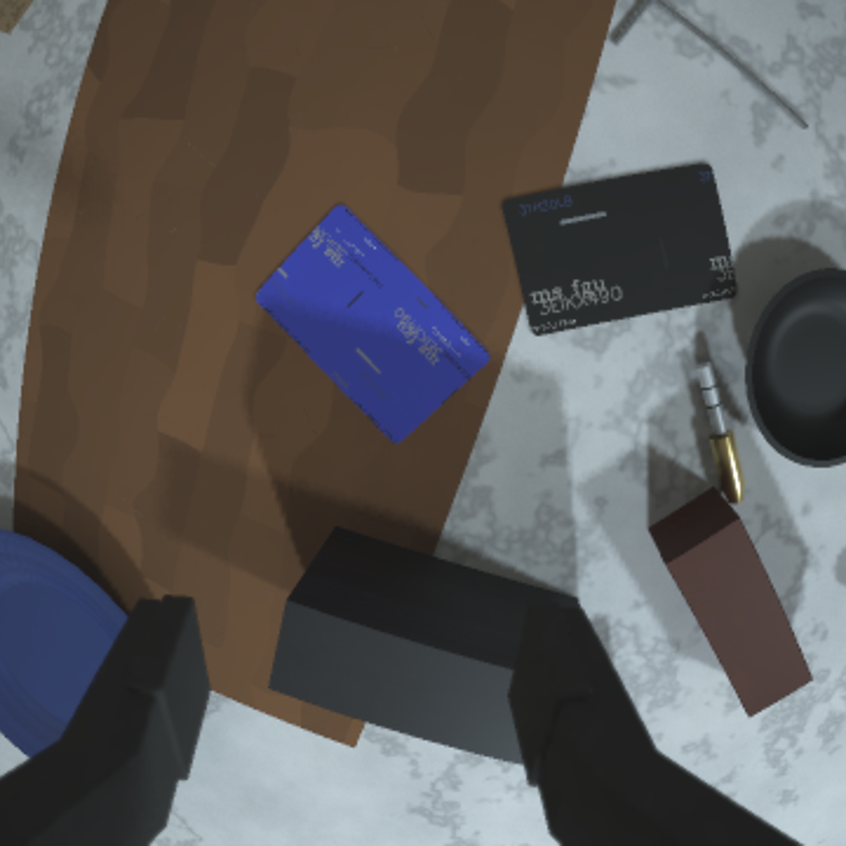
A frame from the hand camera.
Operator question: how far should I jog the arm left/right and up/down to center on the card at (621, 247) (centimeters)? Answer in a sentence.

Shift it 9.7 centimeters to the right and 4.6 centimeters up.

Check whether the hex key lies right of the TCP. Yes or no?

Yes

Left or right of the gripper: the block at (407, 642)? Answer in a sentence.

I'm going with right.

